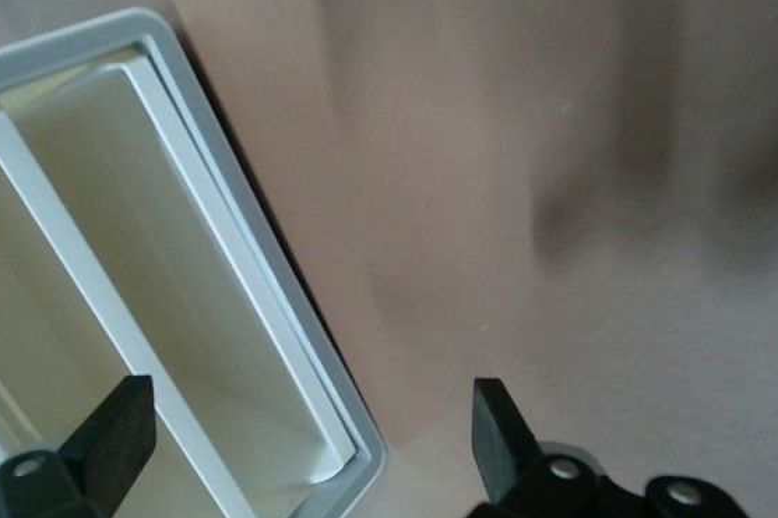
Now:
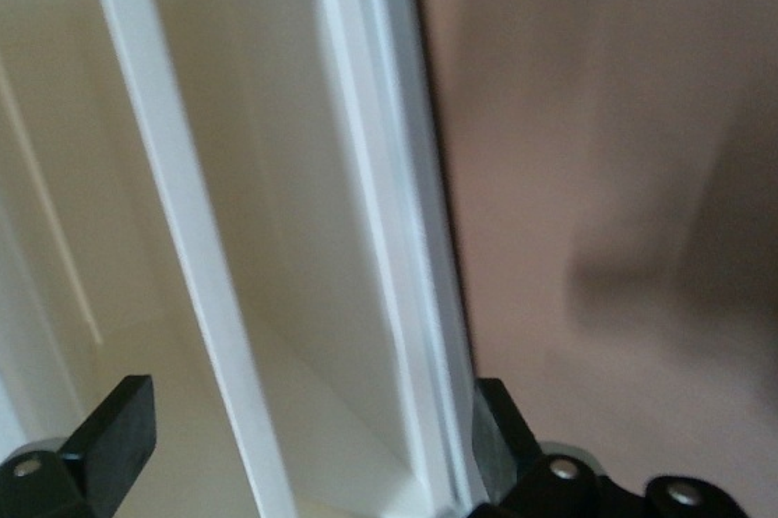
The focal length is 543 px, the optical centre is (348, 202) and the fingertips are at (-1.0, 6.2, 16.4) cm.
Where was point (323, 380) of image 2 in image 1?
[244, 402]
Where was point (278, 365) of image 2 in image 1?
[211, 404]
